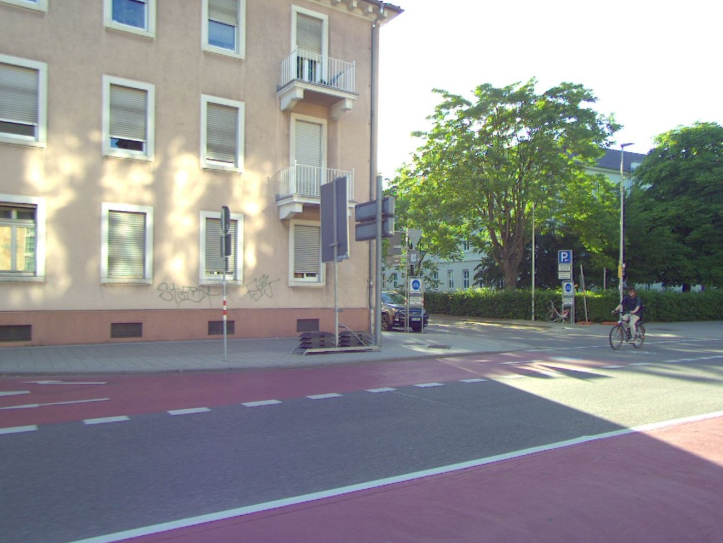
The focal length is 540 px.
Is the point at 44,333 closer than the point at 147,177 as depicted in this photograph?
Yes

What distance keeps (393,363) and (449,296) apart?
26612 mm

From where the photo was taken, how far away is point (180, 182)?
612 inches

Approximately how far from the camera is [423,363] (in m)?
11.1

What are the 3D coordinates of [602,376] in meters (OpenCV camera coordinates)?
(4.02, 1.70, 9.46)

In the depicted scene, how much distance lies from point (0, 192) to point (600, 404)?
1383cm

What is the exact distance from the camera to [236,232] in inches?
652

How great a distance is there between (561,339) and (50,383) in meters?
14.6

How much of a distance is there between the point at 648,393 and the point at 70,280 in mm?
13211

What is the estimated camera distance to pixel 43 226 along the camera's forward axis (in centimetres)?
1340

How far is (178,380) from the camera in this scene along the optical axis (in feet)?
27.6

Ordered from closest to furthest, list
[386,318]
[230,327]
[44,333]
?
[44,333], [230,327], [386,318]

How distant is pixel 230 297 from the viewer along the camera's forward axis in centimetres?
1641

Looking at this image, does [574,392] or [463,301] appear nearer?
[574,392]

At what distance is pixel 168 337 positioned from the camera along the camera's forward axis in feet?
48.0

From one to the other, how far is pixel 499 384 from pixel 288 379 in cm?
328

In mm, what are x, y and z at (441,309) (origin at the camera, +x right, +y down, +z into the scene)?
(5473, 2539, 38228)

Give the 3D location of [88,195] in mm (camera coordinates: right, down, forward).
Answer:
(-7418, -2001, 14060)

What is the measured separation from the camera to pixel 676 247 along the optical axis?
38338mm

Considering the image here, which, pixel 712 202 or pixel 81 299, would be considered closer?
pixel 81 299

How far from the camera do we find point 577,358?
1207cm

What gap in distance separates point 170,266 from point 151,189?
2194mm

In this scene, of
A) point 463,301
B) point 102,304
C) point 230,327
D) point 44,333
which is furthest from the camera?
point 463,301
